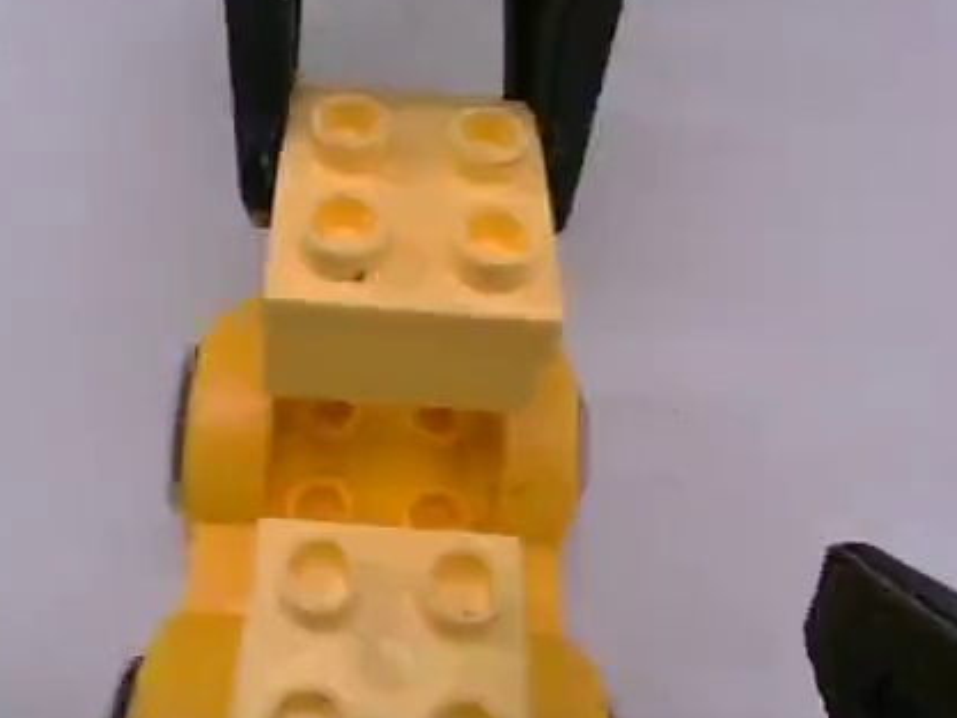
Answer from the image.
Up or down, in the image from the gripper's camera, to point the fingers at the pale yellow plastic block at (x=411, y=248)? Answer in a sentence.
In this camera frame, the fingers aim at the pale yellow plastic block at (x=411, y=248) once they move up.
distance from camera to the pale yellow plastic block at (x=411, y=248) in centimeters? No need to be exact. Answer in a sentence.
Relative to the camera, the pale yellow plastic block at (x=411, y=248) sits at a depth of 10 centimetres.
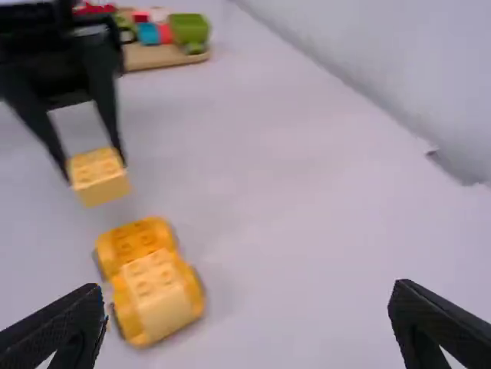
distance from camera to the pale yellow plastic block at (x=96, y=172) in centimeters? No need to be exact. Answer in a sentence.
Relative to the camera, the pale yellow plastic block at (x=96, y=172) sits at a depth of 20 centimetres.
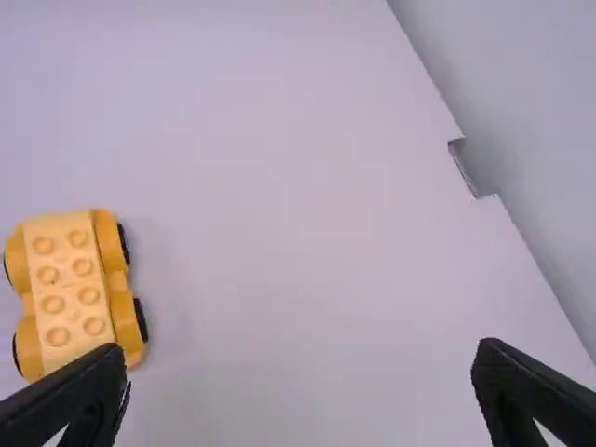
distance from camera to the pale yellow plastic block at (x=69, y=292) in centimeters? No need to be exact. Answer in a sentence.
Relative to the camera, the pale yellow plastic block at (x=69, y=292) sits at a depth of 19 centimetres.
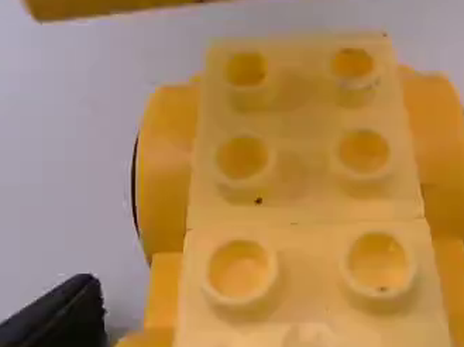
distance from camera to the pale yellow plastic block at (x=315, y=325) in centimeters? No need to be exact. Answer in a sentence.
Relative to the camera, the pale yellow plastic block at (x=315, y=325) sits at a depth of 6 centimetres.
